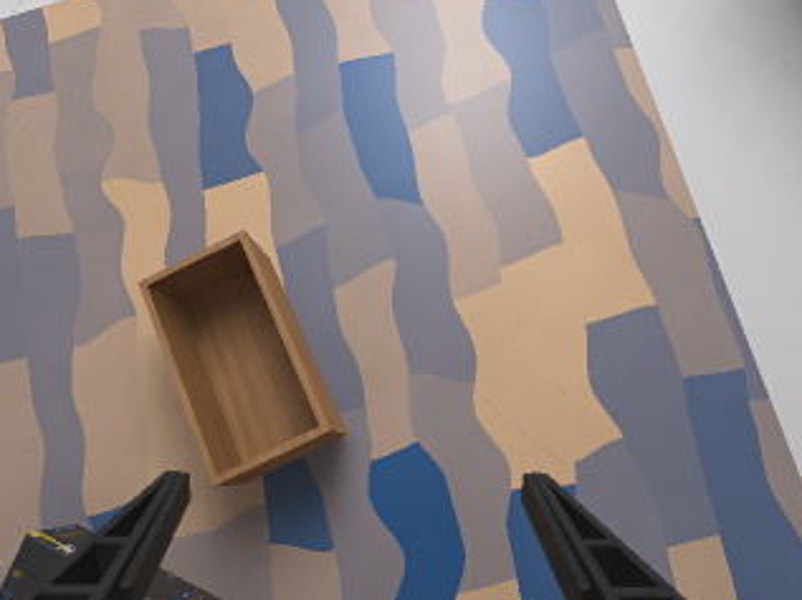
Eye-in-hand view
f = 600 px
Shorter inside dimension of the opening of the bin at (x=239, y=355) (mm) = 41
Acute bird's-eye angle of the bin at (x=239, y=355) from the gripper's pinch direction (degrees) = 65
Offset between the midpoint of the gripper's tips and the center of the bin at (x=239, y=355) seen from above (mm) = 74
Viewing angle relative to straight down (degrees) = 16
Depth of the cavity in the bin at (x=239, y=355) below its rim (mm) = 31
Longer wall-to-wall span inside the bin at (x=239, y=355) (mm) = 79
